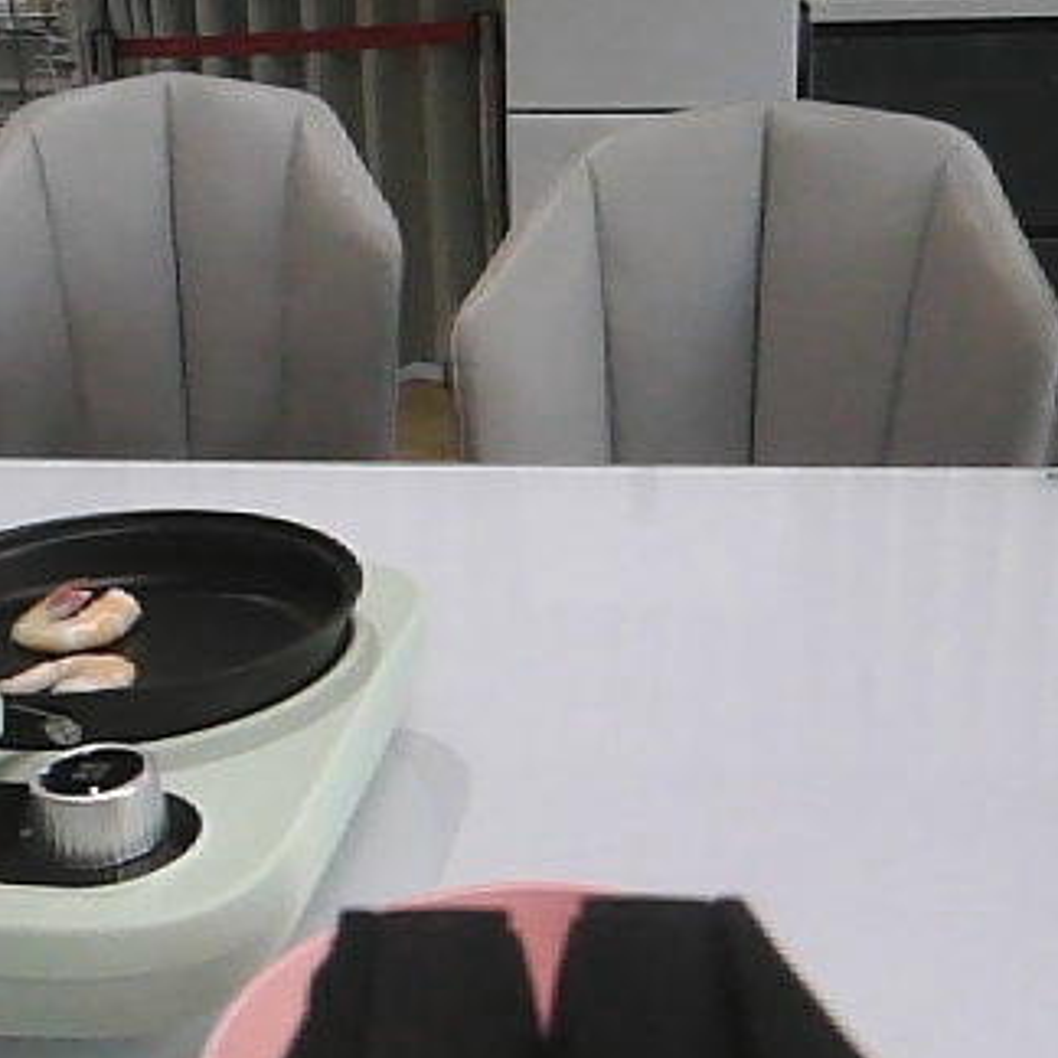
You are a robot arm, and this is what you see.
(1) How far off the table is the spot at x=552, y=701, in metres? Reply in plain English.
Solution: It's 0.000 metres up.
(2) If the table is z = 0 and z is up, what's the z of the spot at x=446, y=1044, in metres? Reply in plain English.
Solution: It's 0.210 metres up.
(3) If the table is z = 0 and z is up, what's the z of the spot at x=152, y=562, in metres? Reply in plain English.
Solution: Its height is 0.064 metres.
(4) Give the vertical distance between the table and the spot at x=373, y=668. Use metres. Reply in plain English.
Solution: It's 0.060 metres up.
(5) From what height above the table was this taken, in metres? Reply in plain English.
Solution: It's 0.269 metres up.
